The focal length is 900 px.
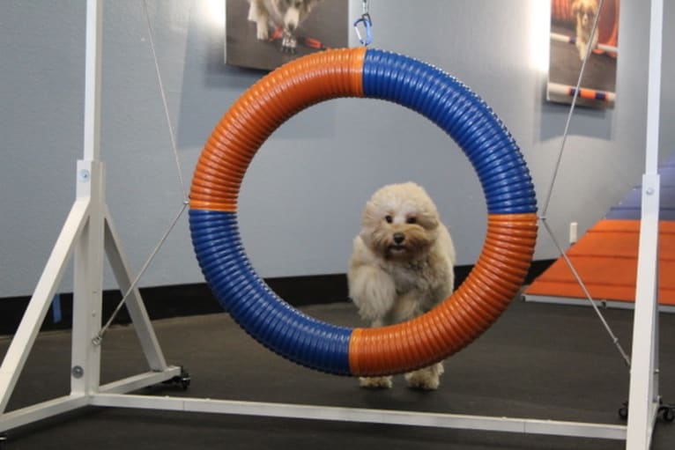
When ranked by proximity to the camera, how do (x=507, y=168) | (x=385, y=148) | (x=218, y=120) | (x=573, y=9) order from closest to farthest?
(x=507, y=168), (x=218, y=120), (x=385, y=148), (x=573, y=9)

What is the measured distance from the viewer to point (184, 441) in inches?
87.2

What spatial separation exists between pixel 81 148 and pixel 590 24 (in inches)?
169

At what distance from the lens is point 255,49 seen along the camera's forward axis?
14.9 feet

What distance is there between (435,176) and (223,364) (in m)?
2.75

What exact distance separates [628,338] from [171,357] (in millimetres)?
2098

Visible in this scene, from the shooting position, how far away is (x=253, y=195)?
15.5 ft

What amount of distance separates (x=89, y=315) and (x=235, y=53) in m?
2.23

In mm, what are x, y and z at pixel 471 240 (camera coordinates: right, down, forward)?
(891, 106, 5988)

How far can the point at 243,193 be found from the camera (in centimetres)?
466

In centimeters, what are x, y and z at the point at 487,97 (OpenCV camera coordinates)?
(100, -85, 596)

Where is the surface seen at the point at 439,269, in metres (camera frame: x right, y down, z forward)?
(0.32, 0.14, 2.86)

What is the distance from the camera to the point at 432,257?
2.86 m

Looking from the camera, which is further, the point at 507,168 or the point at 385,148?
the point at 385,148

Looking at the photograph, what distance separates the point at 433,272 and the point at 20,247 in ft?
6.18

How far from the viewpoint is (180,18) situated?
4.31 m

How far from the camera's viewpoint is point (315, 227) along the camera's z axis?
5.06m

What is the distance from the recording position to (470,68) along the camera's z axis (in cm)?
583

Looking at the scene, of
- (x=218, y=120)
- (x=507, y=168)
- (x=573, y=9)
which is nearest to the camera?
(x=507, y=168)

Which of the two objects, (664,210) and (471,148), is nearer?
(471,148)

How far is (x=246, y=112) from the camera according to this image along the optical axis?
2391 mm

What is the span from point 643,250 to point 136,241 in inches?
105

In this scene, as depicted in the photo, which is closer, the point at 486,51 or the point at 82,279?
the point at 82,279
